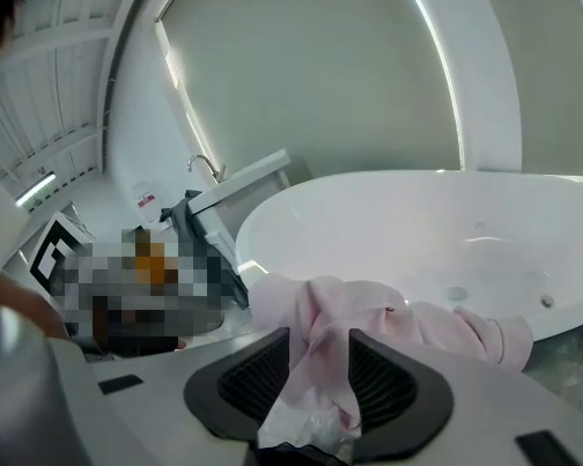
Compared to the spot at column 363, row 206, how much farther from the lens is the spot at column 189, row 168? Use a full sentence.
From the viewpoint, the spot at column 189, row 168 is farther than the spot at column 363, row 206 by approximately 14.2in.
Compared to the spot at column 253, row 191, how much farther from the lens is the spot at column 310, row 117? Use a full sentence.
From the viewpoint, the spot at column 310, row 117 is farther than the spot at column 253, row 191 by approximately 4.3in.
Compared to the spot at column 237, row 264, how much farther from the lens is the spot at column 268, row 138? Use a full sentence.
From the viewpoint, the spot at column 268, row 138 is farther than the spot at column 237, row 264 by approximately 27.2in.
